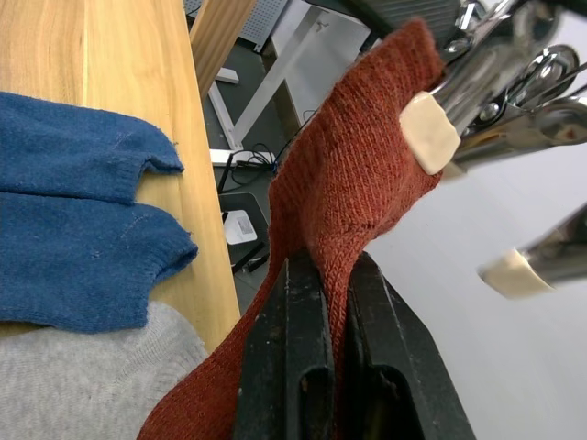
[request] Let me know whether pixel (499, 111) is farther from the camera than 20 cm.
1: Yes 2: No
[reply] 2: No
[request] Pixel (51, 241) — depth?
1: 32.7 cm 2: 19.9 cm
[reply] 2: 19.9 cm
[request] What's the camera depth reading for the rust red sock near (348, 173)?
1: 3.8 cm 2: 7.8 cm
[reply] 2: 7.8 cm
[request] pixel (156, 297) further than 10 cm from cam
1: Yes 2: No
[reply] 1: Yes
[request] Need depth of pixel (231, 354) from the camera.
1: 9.5 cm 2: 18.6 cm 3: 71.5 cm 4: 36.5 cm
[reply] 1: 9.5 cm
[request] How far back from the lens is pixel (355, 105)?
1: 8.0 cm 2: 14.6 cm 3: 26.9 cm 4: 4.3 cm
[reply] 1: 8.0 cm
[request] How far back from the lens is pixel (471, 102)?
1: 5.4 cm 2: 9.1 cm 3: 15.3 cm 4: 3.2 cm
[reply] 2: 9.1 cm
[request] what is distance of pixel (454, 95) to the camera
1: 12.3 cm 2: 8.8 cm 3: 6.2 cm 4: 4.4 cm
[reply] 2: 8.8 cm
